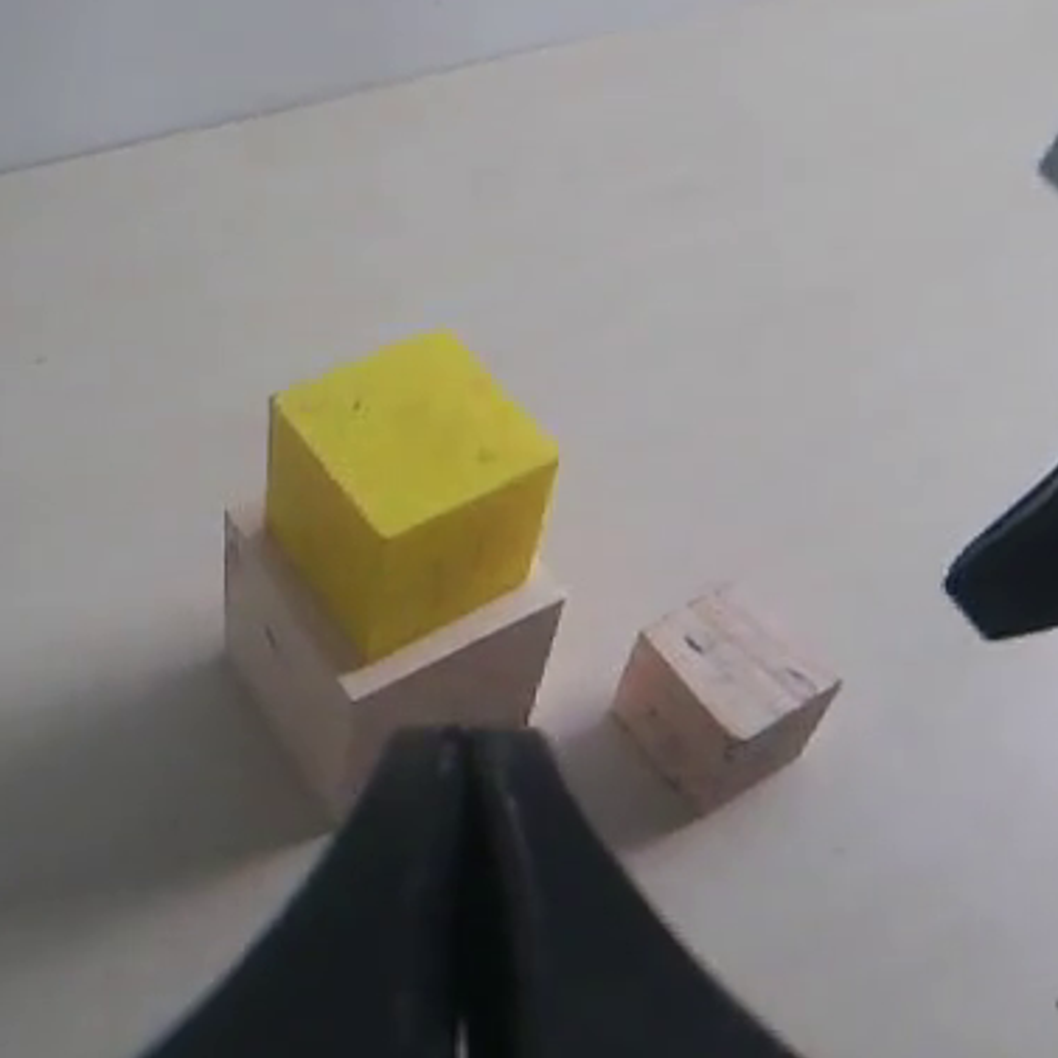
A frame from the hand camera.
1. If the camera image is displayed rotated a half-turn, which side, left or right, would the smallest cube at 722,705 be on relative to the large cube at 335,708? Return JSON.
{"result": "left"}
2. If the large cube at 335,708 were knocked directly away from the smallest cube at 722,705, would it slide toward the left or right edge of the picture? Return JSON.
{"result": "left"}
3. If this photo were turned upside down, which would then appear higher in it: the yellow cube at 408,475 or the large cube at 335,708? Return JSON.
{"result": "the large cube"}
